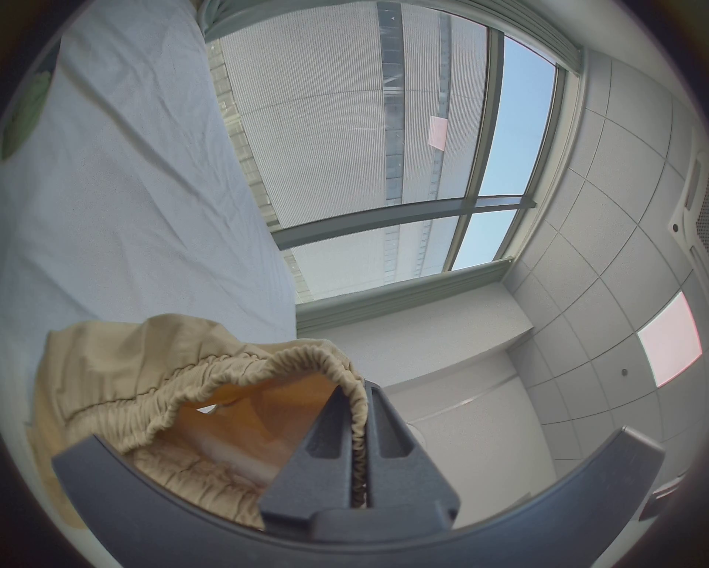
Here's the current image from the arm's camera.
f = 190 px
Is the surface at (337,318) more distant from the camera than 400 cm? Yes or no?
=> no
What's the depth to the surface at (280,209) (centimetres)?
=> That's 122.6 cm.
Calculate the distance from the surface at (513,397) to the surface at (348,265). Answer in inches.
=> Just about 111.4 in.
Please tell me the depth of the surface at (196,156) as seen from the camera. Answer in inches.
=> 17.5 in from the camera.
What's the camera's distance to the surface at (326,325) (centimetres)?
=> Approximately 199.7 cm.
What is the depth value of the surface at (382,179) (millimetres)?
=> Depth: 1235 mm.
